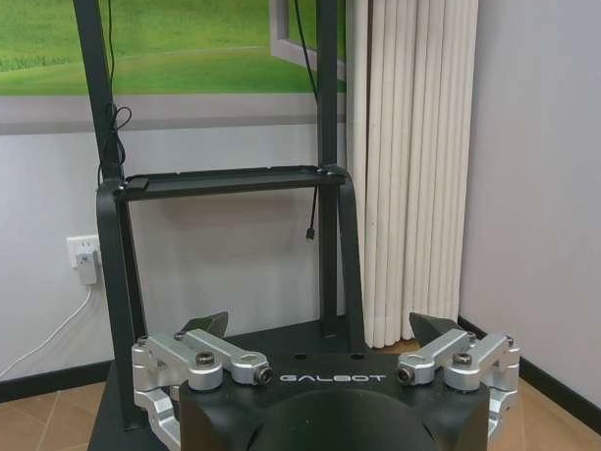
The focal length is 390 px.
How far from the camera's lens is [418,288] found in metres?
1.175

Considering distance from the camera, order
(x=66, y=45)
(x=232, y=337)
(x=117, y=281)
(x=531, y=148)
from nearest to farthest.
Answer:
1. (x=117, y=281)
2. (x=66, y=45)
3. (x=531, y=148)
4. (x=232, y=337)

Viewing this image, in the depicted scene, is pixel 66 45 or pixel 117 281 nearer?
pixel 117 281

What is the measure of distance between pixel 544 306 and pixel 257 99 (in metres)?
0.924

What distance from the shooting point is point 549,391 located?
981mm

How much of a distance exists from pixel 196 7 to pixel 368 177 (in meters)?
0.599

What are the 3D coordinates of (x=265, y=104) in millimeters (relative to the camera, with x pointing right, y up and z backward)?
(-94, 326, -1037)

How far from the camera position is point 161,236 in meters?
1.038

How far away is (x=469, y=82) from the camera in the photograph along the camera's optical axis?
3.459 feet

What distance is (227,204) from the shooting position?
1074 millimetres

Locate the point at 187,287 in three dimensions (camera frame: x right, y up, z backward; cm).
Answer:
(-32.5, -17.8, -109.7)

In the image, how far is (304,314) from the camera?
1.244 meters

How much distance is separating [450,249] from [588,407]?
1.670 ft

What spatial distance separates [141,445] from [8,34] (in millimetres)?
908

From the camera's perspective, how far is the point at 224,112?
3.309 ft

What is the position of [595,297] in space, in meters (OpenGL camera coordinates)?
(0.666, -0.162, -0.852)

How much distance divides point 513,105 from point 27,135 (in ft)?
3.936

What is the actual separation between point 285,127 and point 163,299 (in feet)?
1.949

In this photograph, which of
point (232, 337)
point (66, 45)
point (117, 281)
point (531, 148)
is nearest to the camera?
point (117, 281)

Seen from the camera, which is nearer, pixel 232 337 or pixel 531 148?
pixel 531 148

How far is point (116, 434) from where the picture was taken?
78.3cm

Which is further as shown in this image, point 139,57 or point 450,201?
point 450,201

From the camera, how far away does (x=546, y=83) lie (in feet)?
2.978
